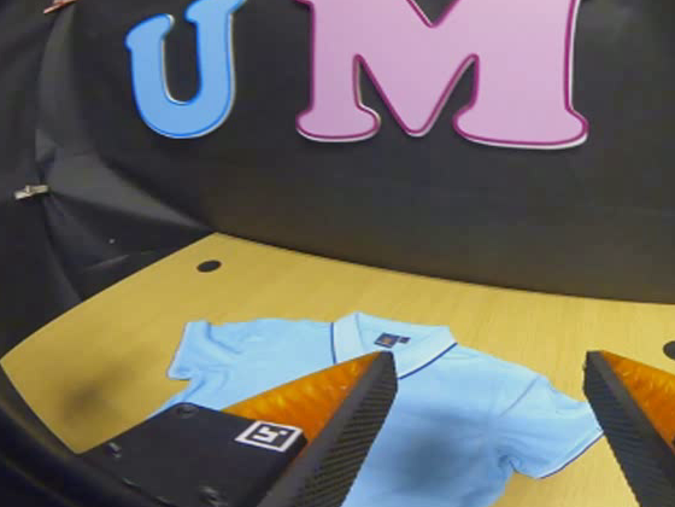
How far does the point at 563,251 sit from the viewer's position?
458 millimetres

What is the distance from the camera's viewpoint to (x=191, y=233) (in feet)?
2.93

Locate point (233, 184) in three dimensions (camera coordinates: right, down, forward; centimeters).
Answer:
(-22.4, -14.6, 70.1)

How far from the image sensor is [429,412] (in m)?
0.39

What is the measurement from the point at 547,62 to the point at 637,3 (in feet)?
0.45

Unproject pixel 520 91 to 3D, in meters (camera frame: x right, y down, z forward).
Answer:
(0.186, -0.205, 0.326)

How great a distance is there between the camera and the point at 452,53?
335 mm

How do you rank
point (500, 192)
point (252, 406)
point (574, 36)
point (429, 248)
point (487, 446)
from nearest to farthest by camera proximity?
point (252, 406) < point (574, 36) < point (487, 446) < point (500, 192) < point (429, 248)

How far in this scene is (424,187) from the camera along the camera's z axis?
19.33 inches

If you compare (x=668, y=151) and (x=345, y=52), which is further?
(x=345, y=52)

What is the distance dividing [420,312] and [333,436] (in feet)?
1.65

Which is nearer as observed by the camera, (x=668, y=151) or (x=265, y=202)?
(x=668, y=151)

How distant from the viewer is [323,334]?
547 millimetres

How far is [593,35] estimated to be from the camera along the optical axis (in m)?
0.24

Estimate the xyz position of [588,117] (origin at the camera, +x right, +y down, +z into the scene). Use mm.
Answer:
(264, -173, 304)

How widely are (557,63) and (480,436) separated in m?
0.48

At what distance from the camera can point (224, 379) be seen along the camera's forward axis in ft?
1.55

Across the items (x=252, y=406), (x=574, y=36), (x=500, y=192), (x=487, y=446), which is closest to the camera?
(x=252, y=406)

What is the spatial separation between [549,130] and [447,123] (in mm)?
122

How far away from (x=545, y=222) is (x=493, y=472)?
380mm

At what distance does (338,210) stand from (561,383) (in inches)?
17.89

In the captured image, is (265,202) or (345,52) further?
(265,202)

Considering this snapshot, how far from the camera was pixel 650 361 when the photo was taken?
1.201 feet
